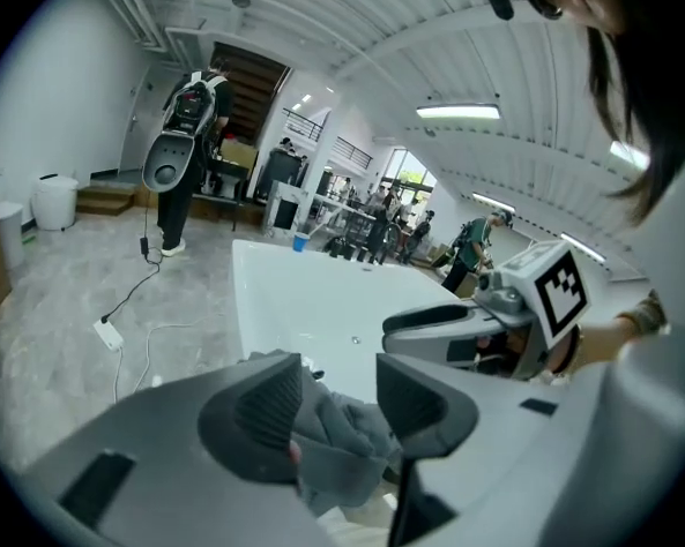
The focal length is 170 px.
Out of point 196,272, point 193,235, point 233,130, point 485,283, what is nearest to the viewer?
point 485,283

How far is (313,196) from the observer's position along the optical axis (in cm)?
281.6

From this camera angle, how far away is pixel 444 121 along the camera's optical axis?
2.067 meters

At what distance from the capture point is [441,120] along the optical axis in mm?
2066

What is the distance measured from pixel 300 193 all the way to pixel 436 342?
8.452 ft

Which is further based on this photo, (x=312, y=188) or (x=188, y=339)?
(x=312, y=188)

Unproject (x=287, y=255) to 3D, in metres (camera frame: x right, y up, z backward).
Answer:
(-0.237, 0.076, -0.718)

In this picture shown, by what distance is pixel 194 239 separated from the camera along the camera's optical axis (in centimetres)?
149.5

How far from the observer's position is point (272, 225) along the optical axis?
7.633ft

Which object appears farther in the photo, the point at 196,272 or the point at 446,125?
the point at 446,125

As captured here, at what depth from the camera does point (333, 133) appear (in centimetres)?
238.1

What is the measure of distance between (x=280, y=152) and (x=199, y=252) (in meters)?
2.121

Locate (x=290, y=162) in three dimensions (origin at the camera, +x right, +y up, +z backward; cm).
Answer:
(-88.7, 189.9, -257.5)

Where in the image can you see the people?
(478, 239)

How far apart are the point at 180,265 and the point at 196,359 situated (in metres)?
0.888

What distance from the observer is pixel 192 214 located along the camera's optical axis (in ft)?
6.262

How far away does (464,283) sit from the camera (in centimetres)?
177.1

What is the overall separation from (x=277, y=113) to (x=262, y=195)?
140.5cm
